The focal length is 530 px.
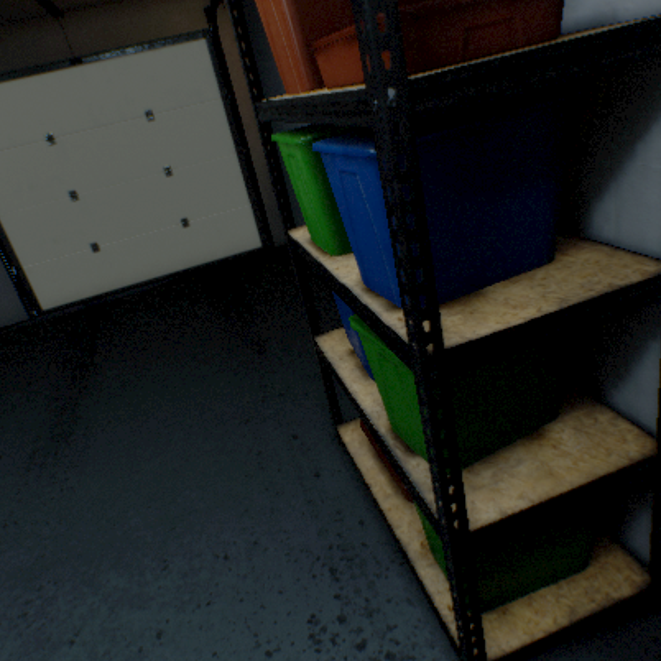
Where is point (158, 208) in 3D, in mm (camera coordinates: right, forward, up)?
(-1705, 5141, 1215)

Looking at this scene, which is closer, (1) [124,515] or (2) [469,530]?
(2) [469,530]

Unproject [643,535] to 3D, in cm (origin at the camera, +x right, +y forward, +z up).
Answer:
(89, 154, -58)

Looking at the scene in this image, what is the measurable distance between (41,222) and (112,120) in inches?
46.0

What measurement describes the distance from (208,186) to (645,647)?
486 centimetres

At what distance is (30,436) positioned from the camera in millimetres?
3114

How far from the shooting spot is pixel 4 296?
5.05m

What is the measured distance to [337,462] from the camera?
2.34 meters

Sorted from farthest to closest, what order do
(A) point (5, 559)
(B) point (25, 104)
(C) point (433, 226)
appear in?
(B) point (25, 104)
(A) point (5, 559)
(C) point (433, 226)

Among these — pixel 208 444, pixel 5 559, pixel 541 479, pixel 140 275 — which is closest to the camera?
pixel 541 479

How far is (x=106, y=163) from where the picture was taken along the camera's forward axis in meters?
4.86

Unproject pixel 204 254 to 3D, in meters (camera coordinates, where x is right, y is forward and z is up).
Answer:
(-1.32, 5.44, 0.80)

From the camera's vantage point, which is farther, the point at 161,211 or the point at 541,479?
the point at 161,211

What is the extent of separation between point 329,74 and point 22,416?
315 centimetres

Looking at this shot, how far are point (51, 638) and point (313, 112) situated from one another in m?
1.94

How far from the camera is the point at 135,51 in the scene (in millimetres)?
4599

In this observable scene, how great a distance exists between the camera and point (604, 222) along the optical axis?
129 centimetres

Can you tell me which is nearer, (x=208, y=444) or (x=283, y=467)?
(x=283, y=467)

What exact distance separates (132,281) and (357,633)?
177 inches

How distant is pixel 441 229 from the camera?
1.08m

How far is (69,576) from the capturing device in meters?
2.07

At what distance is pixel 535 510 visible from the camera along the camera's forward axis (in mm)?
1223

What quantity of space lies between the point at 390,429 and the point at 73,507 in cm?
172
